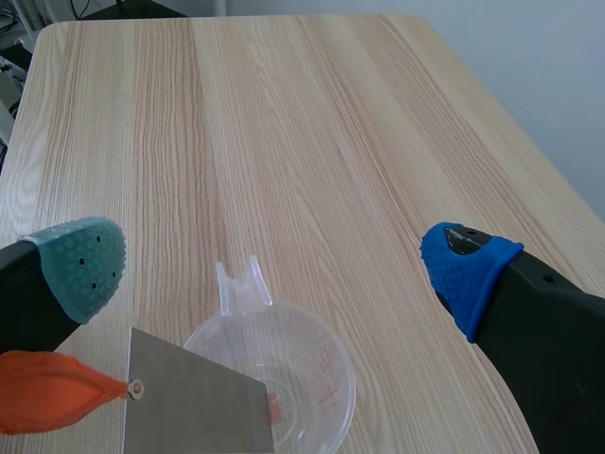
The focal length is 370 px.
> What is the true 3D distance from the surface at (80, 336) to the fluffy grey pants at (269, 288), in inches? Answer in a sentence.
I can't see the fluffy grey pants here.
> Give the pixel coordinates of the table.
(283, 133)
